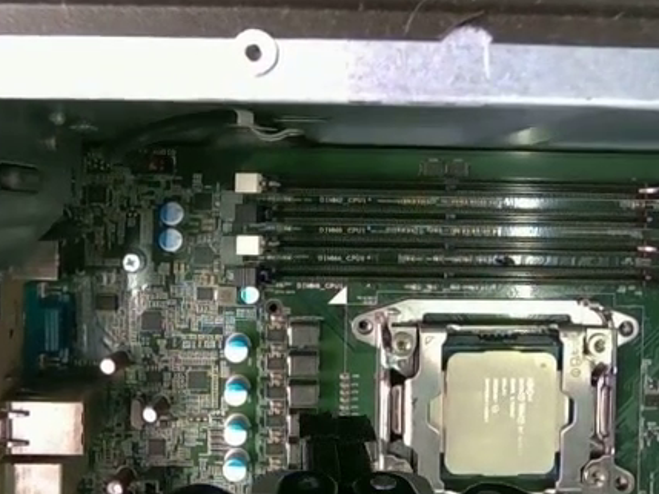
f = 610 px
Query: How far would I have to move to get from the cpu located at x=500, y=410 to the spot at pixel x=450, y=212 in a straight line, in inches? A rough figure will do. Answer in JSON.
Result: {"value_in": 3}
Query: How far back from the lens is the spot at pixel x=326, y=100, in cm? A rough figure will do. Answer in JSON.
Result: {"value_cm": 6}
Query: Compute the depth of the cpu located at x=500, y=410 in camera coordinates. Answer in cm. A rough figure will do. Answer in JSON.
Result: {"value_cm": 22}
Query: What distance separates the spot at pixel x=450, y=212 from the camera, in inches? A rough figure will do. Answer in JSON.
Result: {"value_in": 8}
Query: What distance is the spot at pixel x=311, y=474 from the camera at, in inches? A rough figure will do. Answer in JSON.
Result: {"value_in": 5}
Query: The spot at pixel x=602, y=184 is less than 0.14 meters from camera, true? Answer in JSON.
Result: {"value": false}
